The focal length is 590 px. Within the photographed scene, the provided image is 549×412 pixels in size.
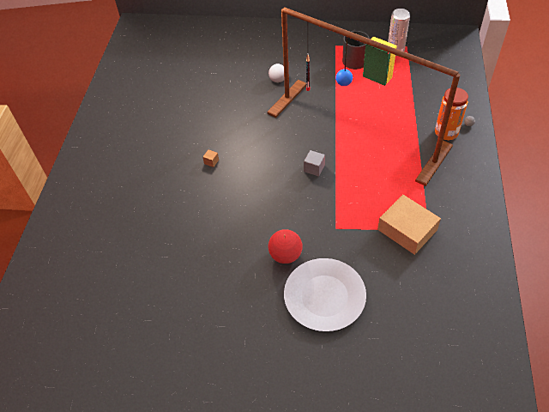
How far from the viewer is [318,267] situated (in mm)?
1327

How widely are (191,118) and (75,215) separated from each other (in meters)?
0.42

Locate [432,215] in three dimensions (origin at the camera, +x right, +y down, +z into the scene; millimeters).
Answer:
(367, 23, 1352)

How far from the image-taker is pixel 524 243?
244.4 cm

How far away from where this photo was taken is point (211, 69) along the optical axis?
69.91 inches

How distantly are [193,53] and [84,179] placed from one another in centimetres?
55.5

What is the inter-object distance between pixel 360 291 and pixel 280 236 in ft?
0.70

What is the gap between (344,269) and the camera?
131.8cm

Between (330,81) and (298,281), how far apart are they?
2.253ft

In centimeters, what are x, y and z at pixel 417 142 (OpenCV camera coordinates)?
(38.2, -17.1, 156.0)

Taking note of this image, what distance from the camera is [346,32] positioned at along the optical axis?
54.08 inches

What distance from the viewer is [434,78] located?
5.607 ft

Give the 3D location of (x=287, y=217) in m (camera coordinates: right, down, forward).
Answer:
(0.033, 0.028, 1.429)

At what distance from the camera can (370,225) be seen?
140.3cm

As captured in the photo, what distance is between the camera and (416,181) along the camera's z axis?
147.4 cm

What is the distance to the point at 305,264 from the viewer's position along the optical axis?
1.33 m

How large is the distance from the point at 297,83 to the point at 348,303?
2.355 feet

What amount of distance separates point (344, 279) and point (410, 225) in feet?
0.65
